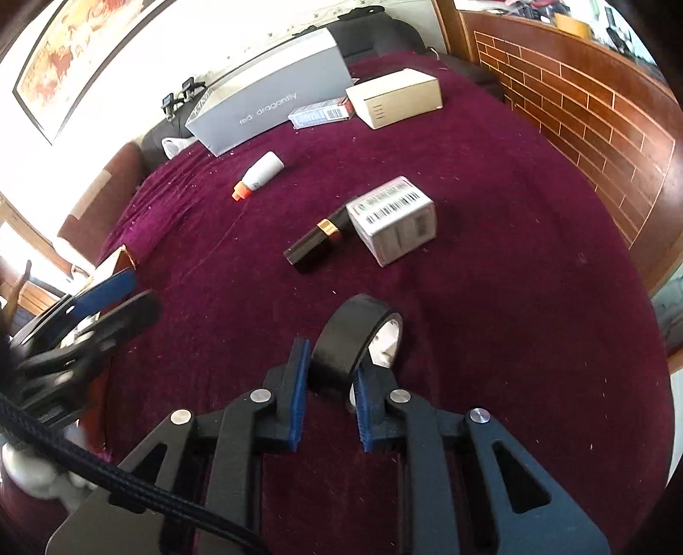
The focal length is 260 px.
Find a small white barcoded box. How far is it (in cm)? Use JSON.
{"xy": [393, 218], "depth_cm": 14.9}
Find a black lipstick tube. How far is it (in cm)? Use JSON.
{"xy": [318, 241], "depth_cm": 18.9}
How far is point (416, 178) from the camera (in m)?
0.206
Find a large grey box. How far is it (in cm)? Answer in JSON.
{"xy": [273, 94], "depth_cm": 33.0}
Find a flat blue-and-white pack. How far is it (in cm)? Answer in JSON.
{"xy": [320, 113], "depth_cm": 31.3}
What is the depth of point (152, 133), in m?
1.241
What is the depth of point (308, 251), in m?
0.189
